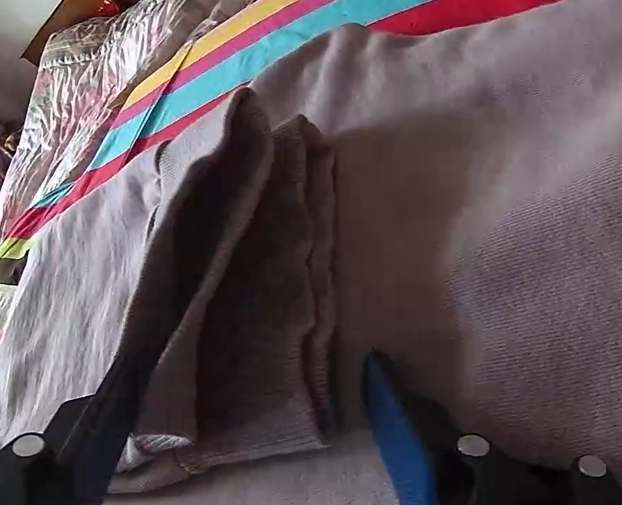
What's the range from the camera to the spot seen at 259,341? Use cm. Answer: 14.1
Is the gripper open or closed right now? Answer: The gripper is open, with its two sides spread apart.
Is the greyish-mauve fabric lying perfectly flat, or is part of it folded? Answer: Part of the fabric is folded over and bunched up.
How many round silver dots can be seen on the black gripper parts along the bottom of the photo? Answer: There are three round silver dots.
